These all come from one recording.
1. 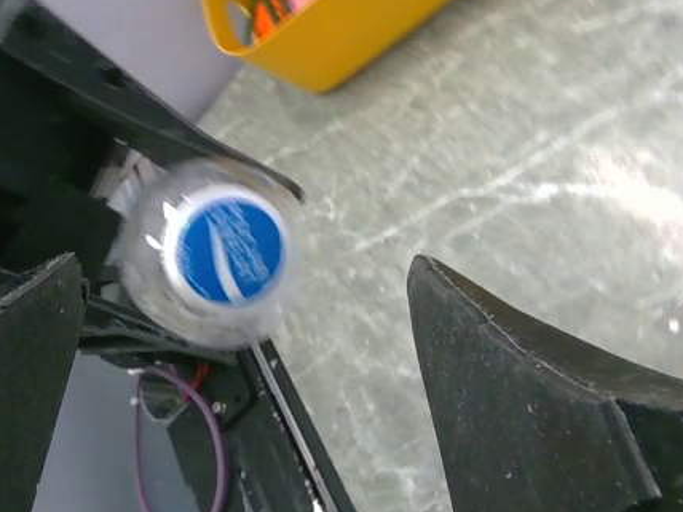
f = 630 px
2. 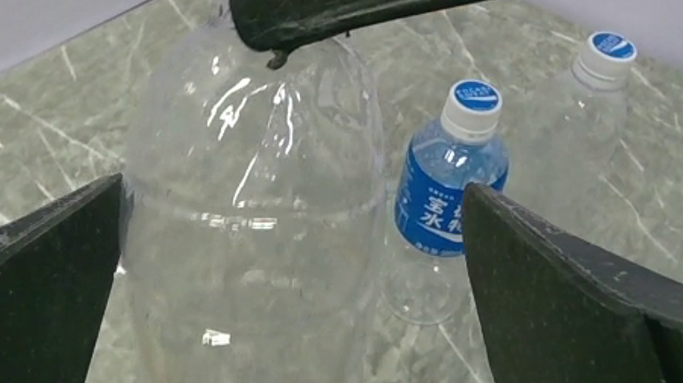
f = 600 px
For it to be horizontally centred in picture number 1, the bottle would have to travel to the right.
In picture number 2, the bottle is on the right.
